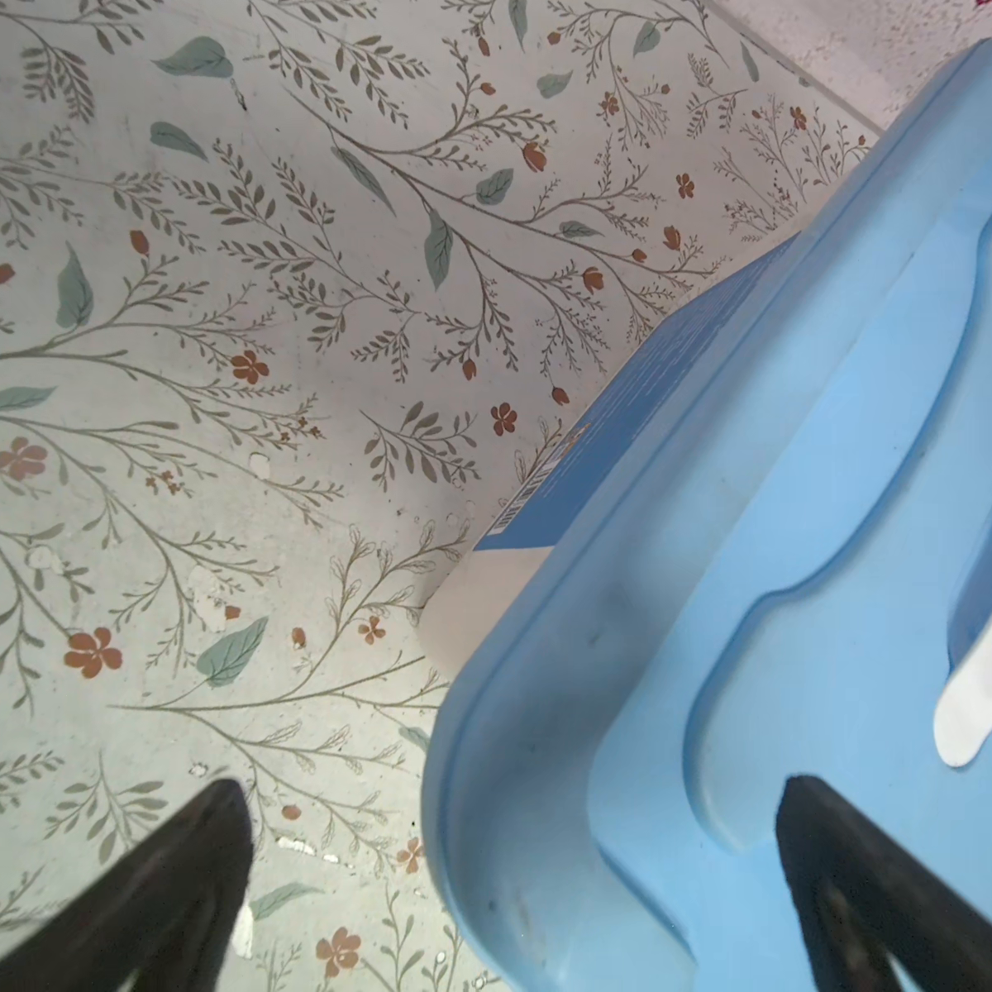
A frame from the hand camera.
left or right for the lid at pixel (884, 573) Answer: right
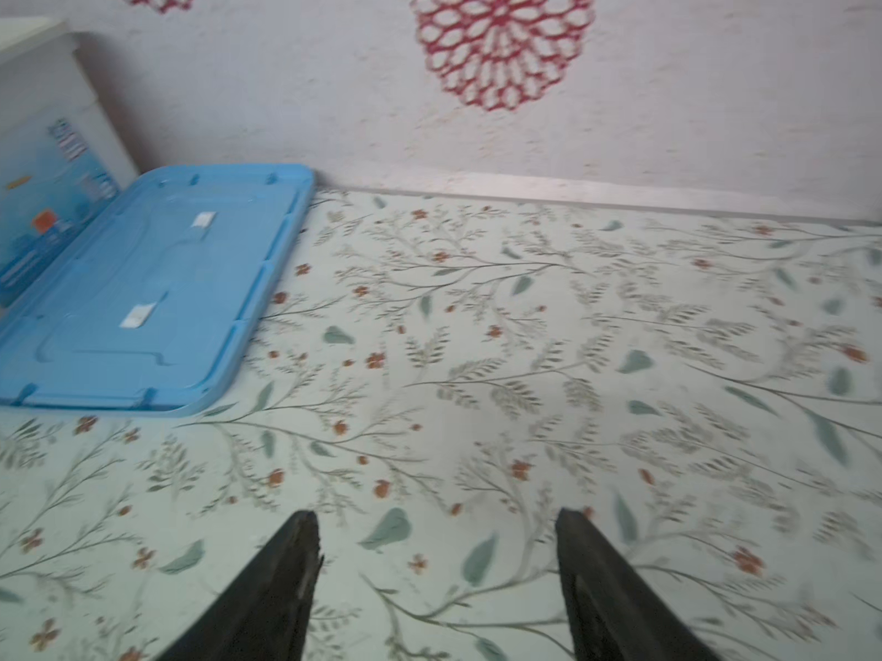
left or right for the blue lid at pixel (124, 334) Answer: left
